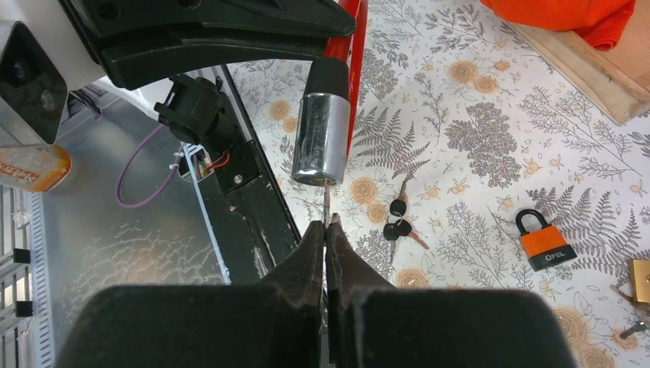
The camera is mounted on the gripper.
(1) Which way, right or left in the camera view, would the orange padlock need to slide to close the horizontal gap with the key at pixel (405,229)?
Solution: Left
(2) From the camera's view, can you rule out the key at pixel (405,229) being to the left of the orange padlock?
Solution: No
